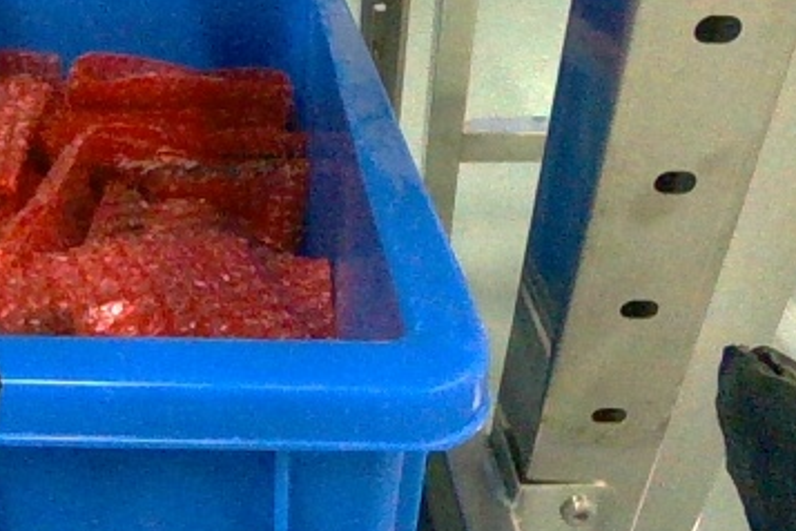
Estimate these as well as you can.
Prompt: Robot, how far forward along the gripper's pointing direction is the metal rack post at pixel (703, 34) from your fingertips in cm? Just the number.
Response: 15.8

Prompt: L/R offset to the metal rack post at pixel (703, 34) from the tips in cm? Just the number. Positive means right.
Response: 10.7

